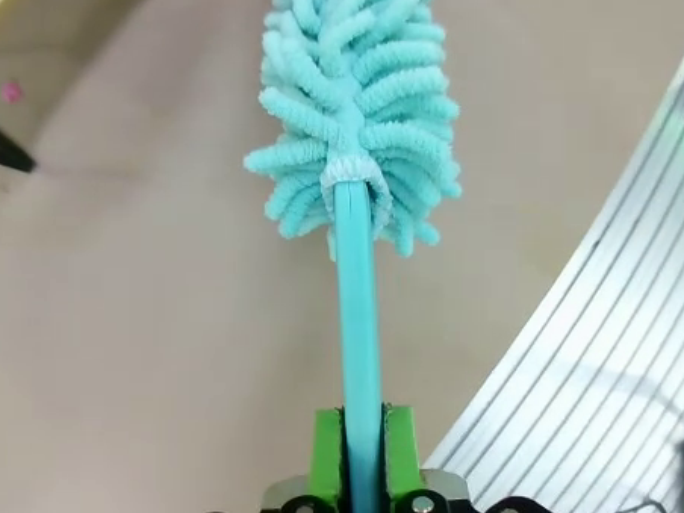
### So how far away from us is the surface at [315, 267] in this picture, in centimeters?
40.7

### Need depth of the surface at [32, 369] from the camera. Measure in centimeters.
38.9

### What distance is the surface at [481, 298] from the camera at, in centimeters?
41.5

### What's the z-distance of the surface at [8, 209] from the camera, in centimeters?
39.0

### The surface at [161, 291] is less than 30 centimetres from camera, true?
nope

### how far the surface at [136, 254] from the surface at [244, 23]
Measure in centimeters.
20.0

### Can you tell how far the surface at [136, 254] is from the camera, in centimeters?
39.7

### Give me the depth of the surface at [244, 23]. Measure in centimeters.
40.6

